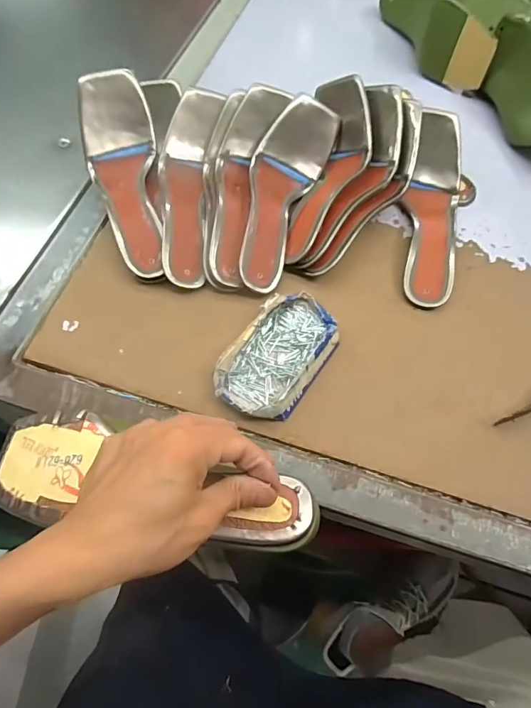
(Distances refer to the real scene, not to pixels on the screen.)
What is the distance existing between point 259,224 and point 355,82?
20.4 cm

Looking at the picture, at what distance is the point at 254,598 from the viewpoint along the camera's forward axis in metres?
0.859

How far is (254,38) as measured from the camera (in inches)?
31.61

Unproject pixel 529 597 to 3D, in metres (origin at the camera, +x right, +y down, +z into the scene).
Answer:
(0.419, 0.388, 0.670)

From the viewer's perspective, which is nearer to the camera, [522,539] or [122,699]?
[522,539]

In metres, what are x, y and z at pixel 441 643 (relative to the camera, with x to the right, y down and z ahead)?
(0.184, 0.304, 0.439)

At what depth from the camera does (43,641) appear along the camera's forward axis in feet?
2.219

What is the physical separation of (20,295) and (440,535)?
0.456 metres

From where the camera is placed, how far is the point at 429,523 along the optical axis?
0.352 m

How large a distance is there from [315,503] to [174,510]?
0.363ft

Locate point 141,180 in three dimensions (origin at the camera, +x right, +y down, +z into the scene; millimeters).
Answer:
(-139, -192, 499)

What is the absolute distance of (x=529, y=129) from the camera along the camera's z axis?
567mm

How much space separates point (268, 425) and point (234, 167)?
30.2 cm

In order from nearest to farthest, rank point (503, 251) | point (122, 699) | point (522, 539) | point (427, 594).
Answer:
point (522, 539) → point (122, 699) → point (503, 251) → point (427, 594)

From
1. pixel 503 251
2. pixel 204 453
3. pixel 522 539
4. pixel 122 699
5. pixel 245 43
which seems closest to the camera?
pixel 204 453

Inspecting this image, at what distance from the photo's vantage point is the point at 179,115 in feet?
1.647

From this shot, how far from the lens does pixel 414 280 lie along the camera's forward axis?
467 mm

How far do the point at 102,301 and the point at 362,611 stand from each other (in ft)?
1.750

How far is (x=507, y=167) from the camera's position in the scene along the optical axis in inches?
22.55

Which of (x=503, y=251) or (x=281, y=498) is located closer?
(x=281, y=498)

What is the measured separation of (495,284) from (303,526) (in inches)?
13.88

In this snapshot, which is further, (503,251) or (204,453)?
(503,251)

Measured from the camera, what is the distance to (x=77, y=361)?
418 mm
